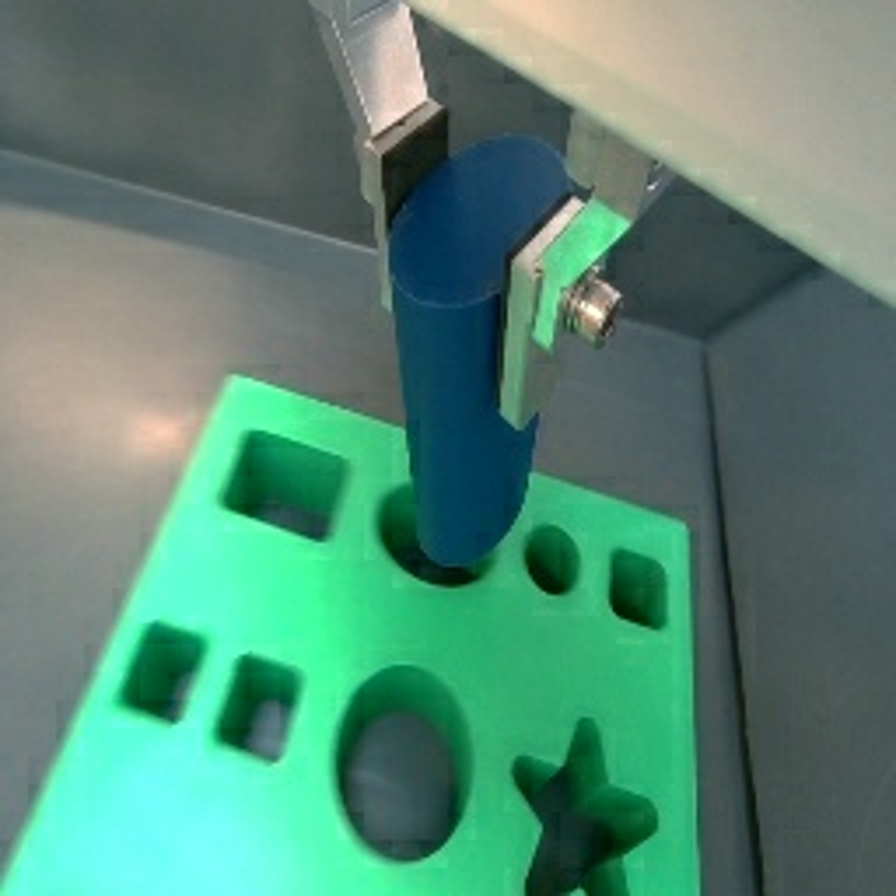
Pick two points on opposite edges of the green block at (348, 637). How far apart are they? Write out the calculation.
Actual span ~ 23.6 cm
Edge pixels: (113, 637), (691, 637)
Apparent span = 691 - 113 = 578 px
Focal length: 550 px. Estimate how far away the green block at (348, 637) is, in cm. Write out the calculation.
Depth = focal length * actual span / apparent span = 550 * 23.6 / 578 = 22.5 cm
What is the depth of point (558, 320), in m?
0.109
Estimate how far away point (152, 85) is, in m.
0.351
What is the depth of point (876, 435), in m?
0.264
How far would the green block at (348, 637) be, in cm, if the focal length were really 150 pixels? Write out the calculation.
Depth = focal length * actual span / apparent span = 150 * 23.6 / 578 = 6.1 cm
